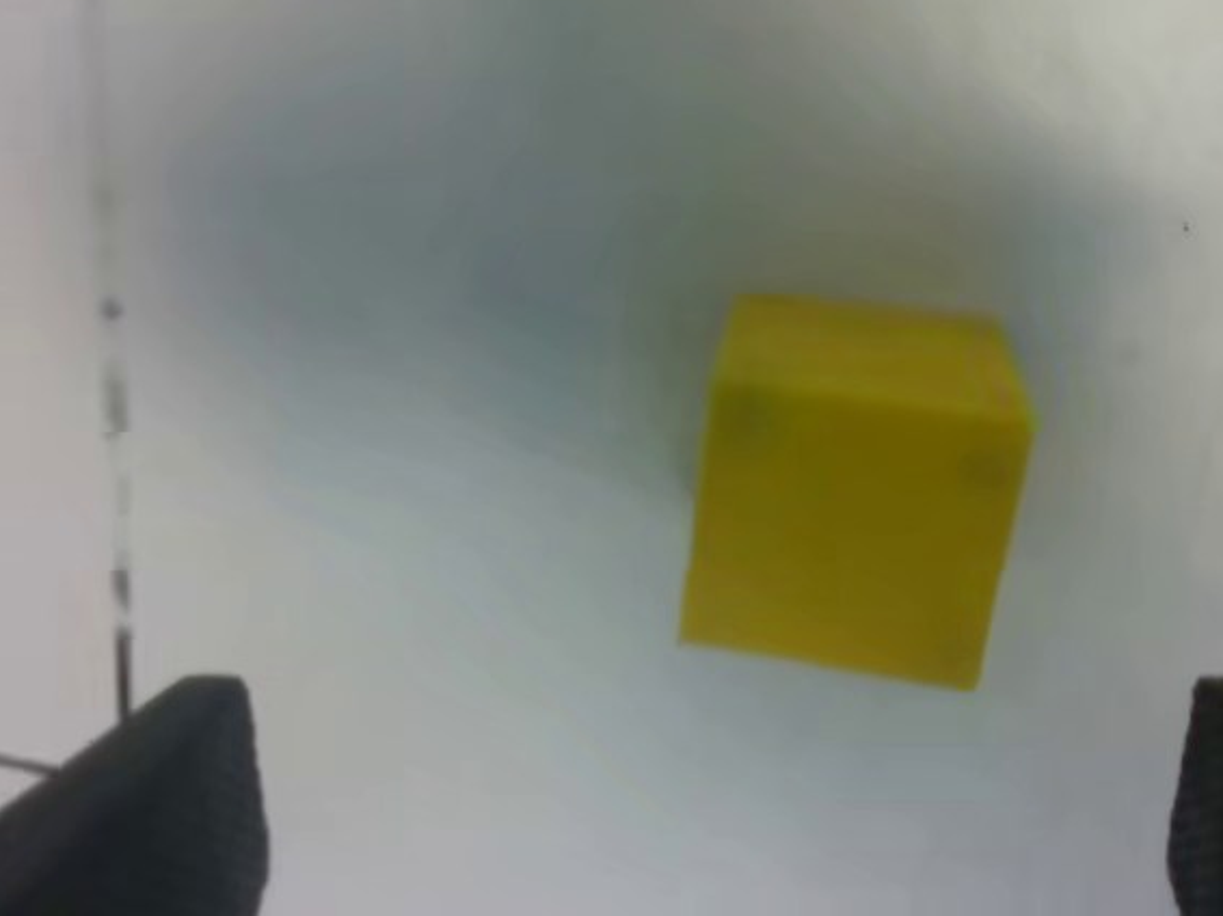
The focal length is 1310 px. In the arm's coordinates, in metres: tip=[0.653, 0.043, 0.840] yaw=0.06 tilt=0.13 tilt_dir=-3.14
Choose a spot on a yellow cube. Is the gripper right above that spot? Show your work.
Yellow cube: at (869, 428)
Spot straight below the gripper: (767, 487)
Error right in the picture ≈ 0.013 m
Error up in the picture ≈ 0.009 m
Picture right, in the arm's axes = (cos(yaw), sin(yaw)) = (cos(0.06), sin(0.06)) = (0.998, 0.060)
Picture up, in the arm's axes = (-sin(yaw), cos(yaw)) = (-0.060, 0.998)
Move = error right · picture right + error up · picture up = 0.013 · (0.998, 0.060) + 0.009 · (-0.060, 0.998) = (0.012, 0.010) m
New position = tip + move = (0.653, 0.043) + (0.012, 0.010) = (0.665, 0.053) m
Length of the move = √(0.012² + 0.010²) = 0.016 m
Lined up (within 0.02 m)? 0.016 < 0.02, so yes
